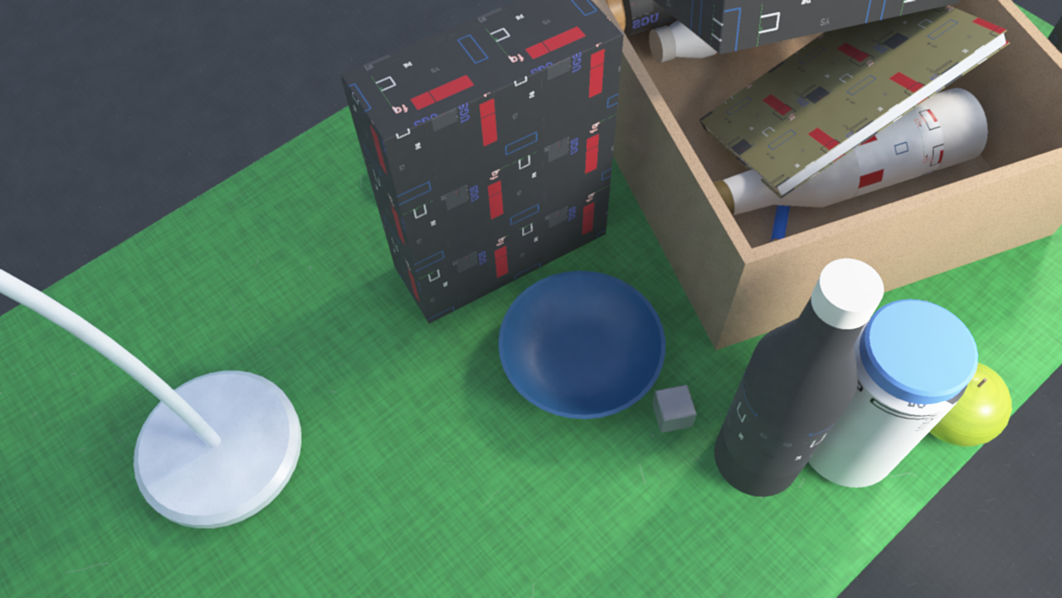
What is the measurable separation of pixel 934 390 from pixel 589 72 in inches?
10.77

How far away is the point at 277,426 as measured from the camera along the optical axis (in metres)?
0.626

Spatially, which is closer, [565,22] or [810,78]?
[565,22]

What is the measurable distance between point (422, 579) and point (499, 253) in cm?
23.6

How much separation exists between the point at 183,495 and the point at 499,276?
273 millimetres

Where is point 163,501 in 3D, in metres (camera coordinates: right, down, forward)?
(-0.249, 0.137, 0.600)

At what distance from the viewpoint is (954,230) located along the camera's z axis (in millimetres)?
639

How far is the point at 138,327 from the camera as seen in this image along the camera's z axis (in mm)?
690

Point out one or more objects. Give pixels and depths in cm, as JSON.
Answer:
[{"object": "box", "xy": [490, 145], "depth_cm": 55.6}, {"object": "jar", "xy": [897, 390], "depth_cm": 49.0}]

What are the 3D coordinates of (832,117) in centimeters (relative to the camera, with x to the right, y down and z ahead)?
(22.9, -13.7, 67.2)

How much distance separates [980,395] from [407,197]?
39.7 centimetres

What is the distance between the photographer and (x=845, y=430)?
0.552m

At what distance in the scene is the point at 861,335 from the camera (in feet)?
1.685

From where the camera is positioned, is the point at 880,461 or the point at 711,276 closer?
the point at 880,461

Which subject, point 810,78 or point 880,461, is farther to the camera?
point 810,78

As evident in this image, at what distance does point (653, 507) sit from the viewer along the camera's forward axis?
0.609m

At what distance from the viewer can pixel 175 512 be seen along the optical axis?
0.597 meters

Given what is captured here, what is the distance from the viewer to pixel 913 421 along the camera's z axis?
19.97 inches
